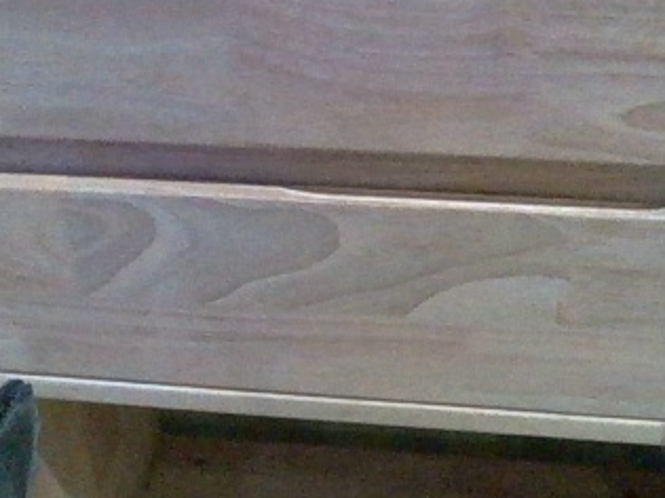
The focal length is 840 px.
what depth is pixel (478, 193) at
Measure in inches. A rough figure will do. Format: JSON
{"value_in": 17}

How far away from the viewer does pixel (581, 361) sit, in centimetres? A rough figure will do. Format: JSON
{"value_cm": 47}

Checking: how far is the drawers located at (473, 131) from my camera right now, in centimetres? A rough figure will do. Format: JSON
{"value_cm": 40}

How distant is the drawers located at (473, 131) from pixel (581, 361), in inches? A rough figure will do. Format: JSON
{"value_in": 6}

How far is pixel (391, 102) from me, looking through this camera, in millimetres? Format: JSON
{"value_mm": 393}

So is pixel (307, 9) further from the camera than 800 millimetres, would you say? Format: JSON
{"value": false}

